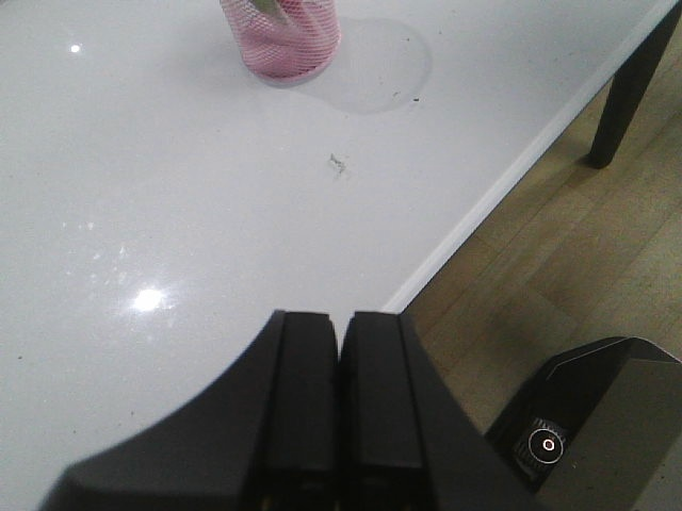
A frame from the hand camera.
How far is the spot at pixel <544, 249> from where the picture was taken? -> About 42.9 inches.
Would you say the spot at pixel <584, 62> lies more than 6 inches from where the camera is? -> Yes.
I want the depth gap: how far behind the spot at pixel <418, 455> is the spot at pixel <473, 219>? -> About 10.2 inches.
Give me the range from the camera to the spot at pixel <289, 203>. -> About 14.0 inches from the camera.
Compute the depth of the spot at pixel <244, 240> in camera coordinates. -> 13.7 inches or so.
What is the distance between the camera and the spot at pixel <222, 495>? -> It's about 2.4 inches away.
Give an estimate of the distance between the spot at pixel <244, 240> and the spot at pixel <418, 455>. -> Best guess: 11.3 inches.
